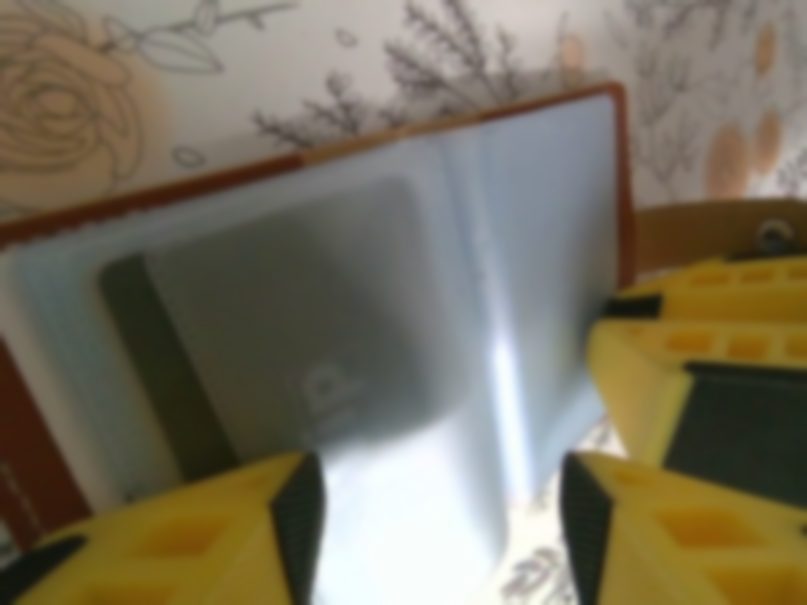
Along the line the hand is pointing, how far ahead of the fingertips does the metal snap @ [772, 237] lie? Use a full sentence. Counting only the direction the gripper points, the metal snap @ [772, 237] is ahead of the jaw tips by 7.5 cm.
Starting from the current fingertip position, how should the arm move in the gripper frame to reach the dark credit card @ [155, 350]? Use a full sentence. Getting the fingertips onto the dark credit card @ [155, 350] requires moving 4.5 cm to the left, 2.7 cm up and 0.1 cm back.
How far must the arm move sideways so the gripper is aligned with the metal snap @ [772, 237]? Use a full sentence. To line the gripper up with the metal snap @ [772, 237], it needs to move 9.9 cm to the right.
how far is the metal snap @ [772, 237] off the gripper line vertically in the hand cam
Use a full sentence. The up/down move of the end effector in its own frame that lines it up with the metal snap @ [772, 237] is 1.8 cm up.
